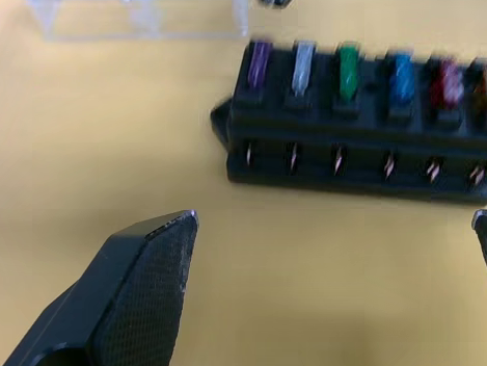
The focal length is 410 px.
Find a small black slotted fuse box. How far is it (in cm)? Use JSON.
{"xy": [394, 124], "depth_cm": 12.9}
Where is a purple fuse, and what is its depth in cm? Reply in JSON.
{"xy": [262, 49], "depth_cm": 13.6}
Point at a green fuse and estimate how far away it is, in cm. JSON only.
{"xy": [347, 51], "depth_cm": 13.6}
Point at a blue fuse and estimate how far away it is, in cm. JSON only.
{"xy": [403, 82], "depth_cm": 13.0}
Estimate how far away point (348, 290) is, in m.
0.125
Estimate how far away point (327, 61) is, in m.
0.140
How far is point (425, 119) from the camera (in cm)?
13.1
